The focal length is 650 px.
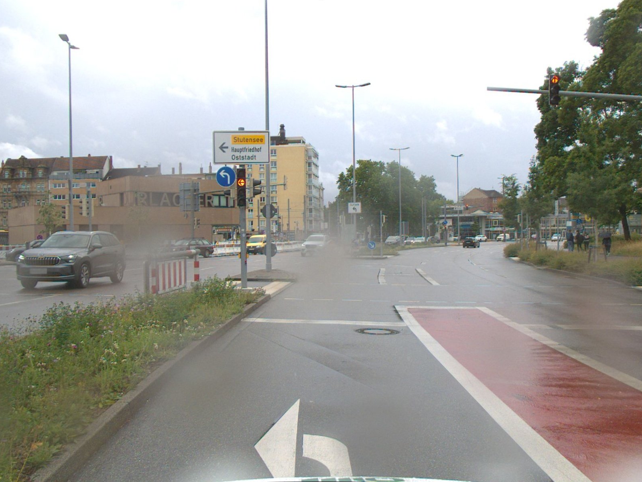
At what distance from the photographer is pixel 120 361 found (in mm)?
6860

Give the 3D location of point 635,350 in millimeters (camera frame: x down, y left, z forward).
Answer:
(1459, -4383, 9059)

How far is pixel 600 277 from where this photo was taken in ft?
80.3

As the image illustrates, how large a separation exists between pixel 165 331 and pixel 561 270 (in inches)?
974

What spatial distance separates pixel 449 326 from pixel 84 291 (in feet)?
36.4

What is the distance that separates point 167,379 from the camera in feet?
21.8

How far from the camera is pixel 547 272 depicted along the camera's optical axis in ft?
97.5

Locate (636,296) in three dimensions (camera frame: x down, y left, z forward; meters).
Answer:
(1.43, -8.63, 17.76)

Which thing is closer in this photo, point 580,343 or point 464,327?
point 580,343

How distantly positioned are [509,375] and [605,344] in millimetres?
3127

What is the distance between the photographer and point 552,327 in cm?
1111

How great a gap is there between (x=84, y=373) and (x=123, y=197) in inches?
2496

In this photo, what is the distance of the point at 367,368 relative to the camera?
298 inches

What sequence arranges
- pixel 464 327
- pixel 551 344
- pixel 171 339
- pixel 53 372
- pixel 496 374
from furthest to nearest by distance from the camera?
pixel 464 327
pixel 551 344
pixel 171 339
pixel 496 374
pixel 53 372

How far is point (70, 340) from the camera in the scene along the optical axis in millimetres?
7348

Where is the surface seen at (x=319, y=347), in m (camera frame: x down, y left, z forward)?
(1.40, 0.01, 8.97)

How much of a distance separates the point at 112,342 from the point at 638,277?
19362mm

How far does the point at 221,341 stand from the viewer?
9424 mm

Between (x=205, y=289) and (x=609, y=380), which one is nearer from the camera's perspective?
(x=609, y=380)

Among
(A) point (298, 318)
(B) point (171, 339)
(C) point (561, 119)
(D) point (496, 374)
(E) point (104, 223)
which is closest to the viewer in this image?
(D) point (496, 374)

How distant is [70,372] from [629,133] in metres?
49.7

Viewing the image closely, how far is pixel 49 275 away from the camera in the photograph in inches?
742

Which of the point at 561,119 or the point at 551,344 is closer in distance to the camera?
the point at 551,344
